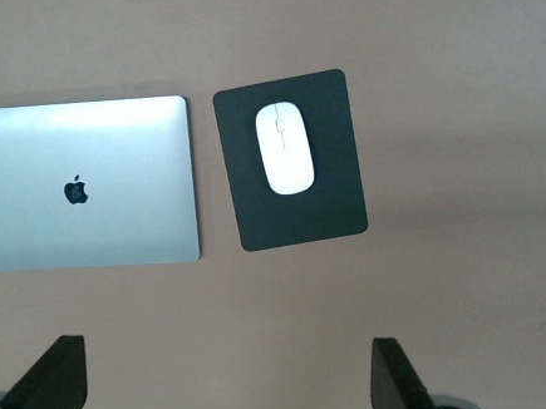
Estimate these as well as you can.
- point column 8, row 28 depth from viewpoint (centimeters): 58
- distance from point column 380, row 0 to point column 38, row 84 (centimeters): 43
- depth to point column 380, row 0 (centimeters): 57
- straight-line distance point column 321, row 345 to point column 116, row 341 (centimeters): 28
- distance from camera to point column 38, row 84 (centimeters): 59
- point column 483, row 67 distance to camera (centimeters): 59
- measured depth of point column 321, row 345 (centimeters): 67
